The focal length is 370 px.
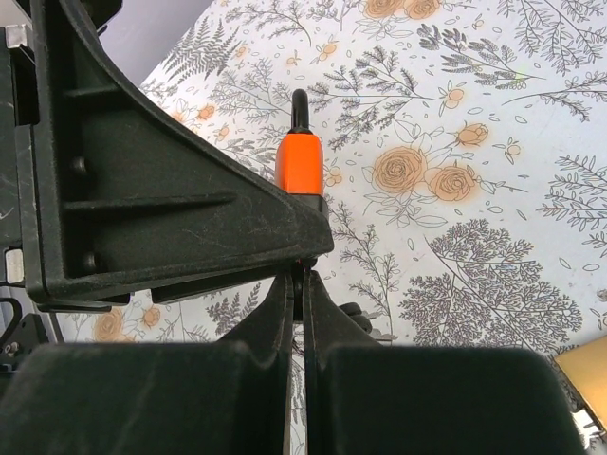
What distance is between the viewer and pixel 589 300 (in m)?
0.198

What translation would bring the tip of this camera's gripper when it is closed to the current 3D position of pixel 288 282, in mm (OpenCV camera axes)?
(-4, -2, -19)

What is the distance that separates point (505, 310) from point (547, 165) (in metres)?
0.096

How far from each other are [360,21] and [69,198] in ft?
1.096

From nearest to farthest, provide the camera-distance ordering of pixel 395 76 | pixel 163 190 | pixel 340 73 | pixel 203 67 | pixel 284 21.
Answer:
pixel 163 190 → pixel 395 76 → pixel 340 73 → pixel 284 21 → pixel 203 67

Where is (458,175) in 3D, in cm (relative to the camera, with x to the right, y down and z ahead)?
(10.6, -3.8, 25.5)

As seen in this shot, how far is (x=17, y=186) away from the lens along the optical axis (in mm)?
106

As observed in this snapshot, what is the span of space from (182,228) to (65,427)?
0.089 m

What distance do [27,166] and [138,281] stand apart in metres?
0.042

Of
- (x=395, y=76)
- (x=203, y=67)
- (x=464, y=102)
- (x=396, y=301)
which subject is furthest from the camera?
(x=203, y=67)

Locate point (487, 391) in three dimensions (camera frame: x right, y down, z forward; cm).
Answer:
(1.6, 1.4, 3.2)

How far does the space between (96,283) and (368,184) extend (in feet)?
0.723

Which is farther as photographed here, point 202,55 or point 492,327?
point 202,55

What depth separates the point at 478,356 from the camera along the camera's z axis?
0.034 meters

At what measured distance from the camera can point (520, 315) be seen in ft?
0.689

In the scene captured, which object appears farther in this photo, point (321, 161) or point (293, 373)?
point (293, 373)

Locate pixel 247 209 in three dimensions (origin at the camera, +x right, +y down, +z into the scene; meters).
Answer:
(-0.018, -0.007, 0.121)

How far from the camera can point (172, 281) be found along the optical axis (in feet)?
0.359

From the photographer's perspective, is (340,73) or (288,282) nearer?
(288,282)

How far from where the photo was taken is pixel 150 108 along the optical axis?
4.56 inches

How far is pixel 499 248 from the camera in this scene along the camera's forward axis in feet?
0.746

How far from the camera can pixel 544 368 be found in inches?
1.30

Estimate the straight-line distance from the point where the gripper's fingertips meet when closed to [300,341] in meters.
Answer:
0.128

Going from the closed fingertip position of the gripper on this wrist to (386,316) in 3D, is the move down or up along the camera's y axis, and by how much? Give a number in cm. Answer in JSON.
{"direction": "down", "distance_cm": 3.6}

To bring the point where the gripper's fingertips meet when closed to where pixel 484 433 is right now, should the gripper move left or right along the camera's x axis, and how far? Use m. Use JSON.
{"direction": "right", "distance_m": 0.016}

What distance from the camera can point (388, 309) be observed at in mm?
244

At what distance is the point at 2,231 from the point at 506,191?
25.4cm
